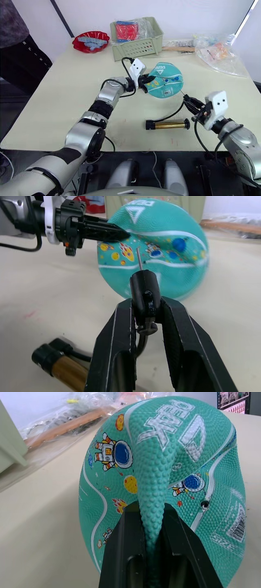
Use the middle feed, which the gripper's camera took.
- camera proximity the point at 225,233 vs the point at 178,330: the point at 178,330
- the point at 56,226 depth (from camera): 8.6 in
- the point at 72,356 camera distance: 8.6 in
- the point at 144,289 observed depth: 3.6 in
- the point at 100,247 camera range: 10.1 in
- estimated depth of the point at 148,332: 3.8 in
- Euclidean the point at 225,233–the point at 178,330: 19.5 in
